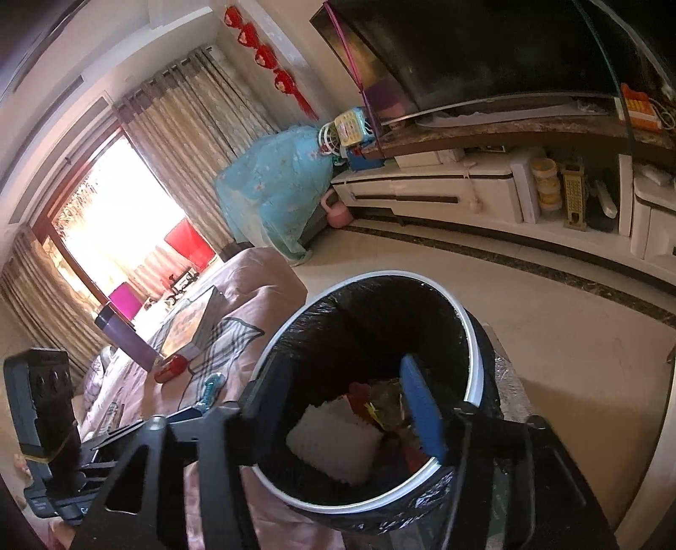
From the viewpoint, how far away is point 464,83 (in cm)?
61.1

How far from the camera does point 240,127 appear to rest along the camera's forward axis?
1.669 metres

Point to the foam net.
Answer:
[334,444]

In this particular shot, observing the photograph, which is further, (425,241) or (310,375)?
(425,241)

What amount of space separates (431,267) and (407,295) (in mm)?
698

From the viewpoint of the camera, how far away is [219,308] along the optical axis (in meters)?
0.432

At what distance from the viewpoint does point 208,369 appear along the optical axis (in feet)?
1.014

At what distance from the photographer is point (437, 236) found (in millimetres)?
934

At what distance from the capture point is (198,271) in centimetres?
258.8

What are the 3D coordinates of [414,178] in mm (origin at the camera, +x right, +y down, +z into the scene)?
(271, -417, 876)

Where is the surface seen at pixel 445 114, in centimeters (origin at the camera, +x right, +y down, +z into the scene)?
(37.0, -62.7, 71.3)

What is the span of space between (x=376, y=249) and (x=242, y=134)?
153.1 centimetres

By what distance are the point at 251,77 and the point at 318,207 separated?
1.268 m

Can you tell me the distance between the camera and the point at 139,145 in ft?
4.344

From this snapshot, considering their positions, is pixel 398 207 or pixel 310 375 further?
pixel 398 207

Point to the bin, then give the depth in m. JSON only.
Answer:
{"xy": [469, 347], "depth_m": 0.128}

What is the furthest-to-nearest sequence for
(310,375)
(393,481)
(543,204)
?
1. (543,204)
2. (310,375)
3. (393,481)

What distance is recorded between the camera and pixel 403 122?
0.948 metres

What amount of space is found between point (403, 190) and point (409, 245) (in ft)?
0.742
